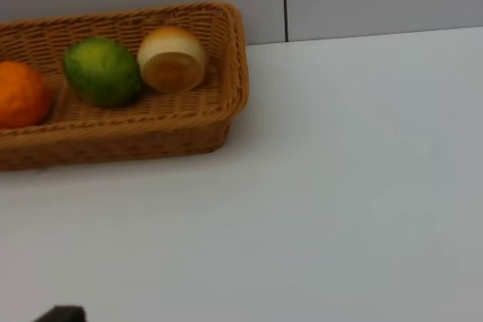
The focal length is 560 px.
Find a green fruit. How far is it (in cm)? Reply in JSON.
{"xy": [101, 70], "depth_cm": 55.4}
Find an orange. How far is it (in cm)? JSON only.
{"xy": [13, 99], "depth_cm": 55.2}
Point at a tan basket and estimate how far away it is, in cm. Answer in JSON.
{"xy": [168, 124], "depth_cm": 48.7}
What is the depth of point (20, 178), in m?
0.54
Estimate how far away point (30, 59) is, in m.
0.65
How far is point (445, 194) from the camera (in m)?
0.49
